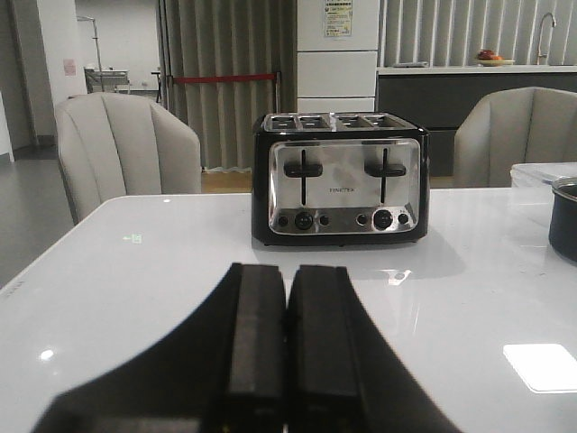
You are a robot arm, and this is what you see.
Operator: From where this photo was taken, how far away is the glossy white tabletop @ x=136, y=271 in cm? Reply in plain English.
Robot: Looking through the camera, the glossy white tabletop @ x=136, y=271 is about 59.6 centimeters away.
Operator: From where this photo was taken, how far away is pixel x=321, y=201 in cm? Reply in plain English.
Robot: Looking through the camera, pixel x=321, y=201 is about 63.7 centimeters away.
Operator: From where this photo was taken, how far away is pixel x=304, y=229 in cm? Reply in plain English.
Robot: Looking through the camera, pixel x=304, y=229 is about 64.0 centimeters away.
